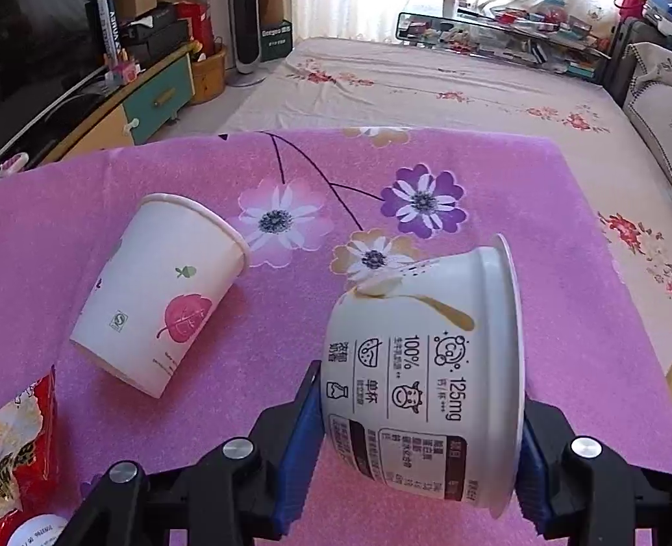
Point to the white paper cup, then give the depth in cm.
Answer:
(x=158, y=296), 15.6 cm
Give a pixel on the white plastic yogurt cup, and its distance along the optical axis in cm.
Answer:
(x=425, y=374), 8.6 cm
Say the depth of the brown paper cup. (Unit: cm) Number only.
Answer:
no brown paper cup in view
